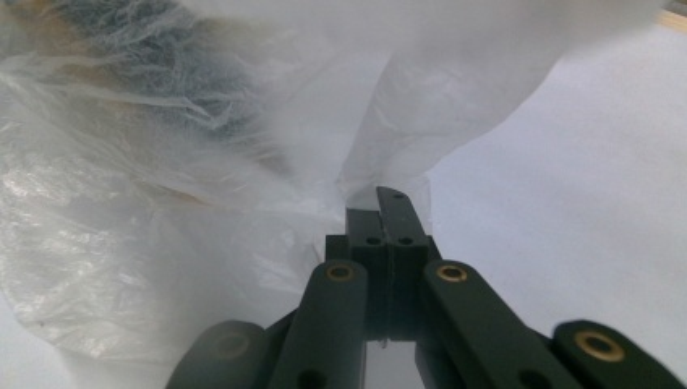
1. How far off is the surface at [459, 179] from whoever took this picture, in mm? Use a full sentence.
The image puts the surface at [459, 179] at a depth of 193 millimeters.
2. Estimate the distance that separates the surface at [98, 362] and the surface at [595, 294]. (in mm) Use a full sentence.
The direct distance between the surface at [98, 362] and the surface at [595, 294] works out to 211 millimeters.
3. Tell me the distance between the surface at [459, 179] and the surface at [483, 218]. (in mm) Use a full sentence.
The vector from the surface at [459, 179] to the surface at [483, 218] has a length of 26 millimeters.
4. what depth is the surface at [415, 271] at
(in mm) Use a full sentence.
The surface at [415, 271] is at a depth of 83 millimeters.
